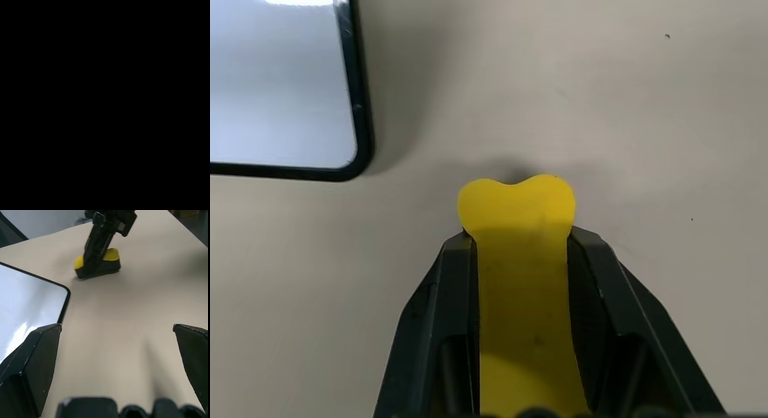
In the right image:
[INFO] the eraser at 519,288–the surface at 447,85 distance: 65 mm
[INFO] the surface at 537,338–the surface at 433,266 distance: 33 mm
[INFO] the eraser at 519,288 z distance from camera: 87 mm
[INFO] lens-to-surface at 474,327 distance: 66 mm
